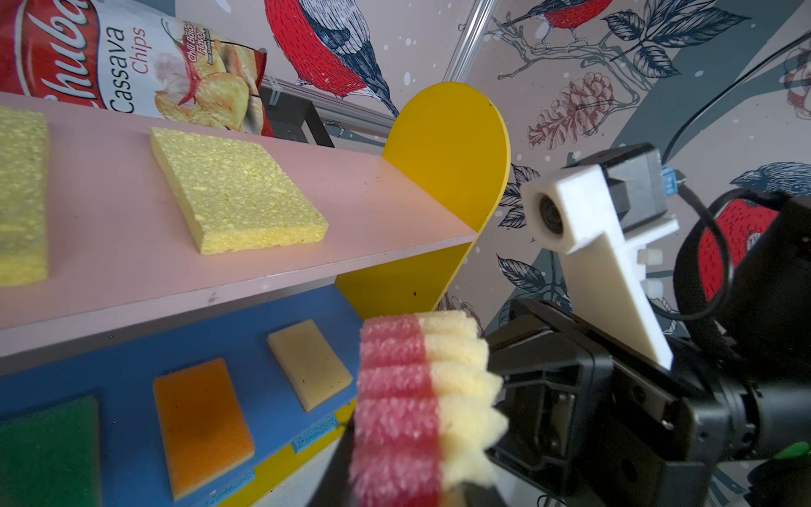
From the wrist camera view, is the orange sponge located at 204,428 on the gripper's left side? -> yes
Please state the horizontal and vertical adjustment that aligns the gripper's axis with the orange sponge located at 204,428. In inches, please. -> left 8.1 and down 8.0
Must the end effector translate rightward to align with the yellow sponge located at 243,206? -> no
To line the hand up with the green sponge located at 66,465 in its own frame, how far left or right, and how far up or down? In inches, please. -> left 11.1 and down 6.8
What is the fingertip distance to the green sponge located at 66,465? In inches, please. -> 13.4
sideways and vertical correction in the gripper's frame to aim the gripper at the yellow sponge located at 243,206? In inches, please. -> left 3.8 and up 1.2
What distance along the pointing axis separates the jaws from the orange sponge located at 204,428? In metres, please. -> 0.127
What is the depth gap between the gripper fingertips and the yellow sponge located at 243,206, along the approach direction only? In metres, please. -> 0.106
